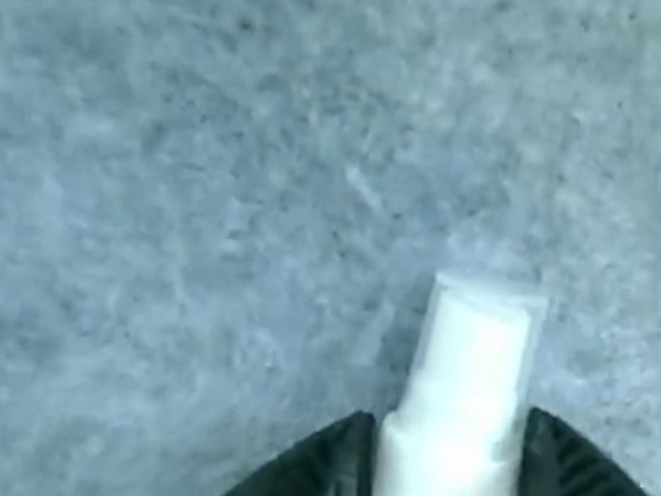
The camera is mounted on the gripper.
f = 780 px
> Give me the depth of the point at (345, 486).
Close to 0.109m.
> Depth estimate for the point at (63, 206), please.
Somewhere near 0.127m.
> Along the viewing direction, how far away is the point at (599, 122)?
Roughly 0.115m.
